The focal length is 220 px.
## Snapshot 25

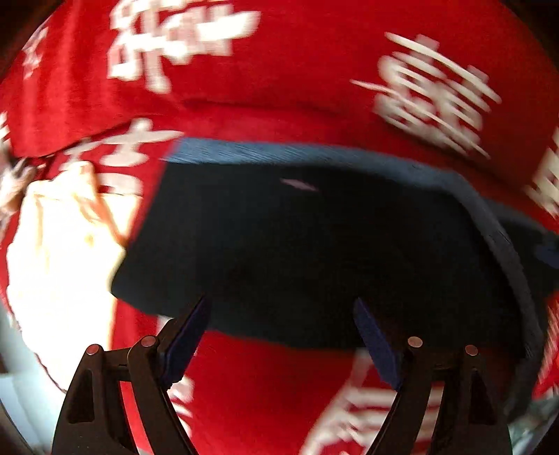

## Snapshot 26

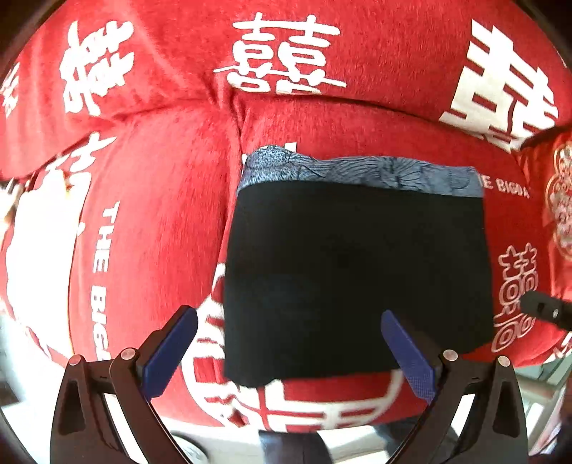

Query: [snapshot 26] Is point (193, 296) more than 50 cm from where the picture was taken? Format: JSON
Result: {"estimate": false}
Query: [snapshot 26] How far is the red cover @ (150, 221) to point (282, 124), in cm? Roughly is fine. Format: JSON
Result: {"estimate_cm": 25}
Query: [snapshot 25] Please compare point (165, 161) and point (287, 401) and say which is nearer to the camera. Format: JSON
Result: {"estimate": "point (287, 401)"}
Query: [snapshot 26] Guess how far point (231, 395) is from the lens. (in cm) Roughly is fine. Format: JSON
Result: {"estimate_cm": 24}
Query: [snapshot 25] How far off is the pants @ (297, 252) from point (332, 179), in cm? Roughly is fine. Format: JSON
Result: {"estimate_cm": 9}
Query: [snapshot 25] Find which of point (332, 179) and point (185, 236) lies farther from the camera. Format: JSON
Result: {"estimate": "point (332, 179)"}
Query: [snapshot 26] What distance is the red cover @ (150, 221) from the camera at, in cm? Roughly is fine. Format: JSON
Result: {"estimate_cm": 28}
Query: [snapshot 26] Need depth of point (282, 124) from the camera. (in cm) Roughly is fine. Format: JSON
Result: {"estimate_cm": 32}
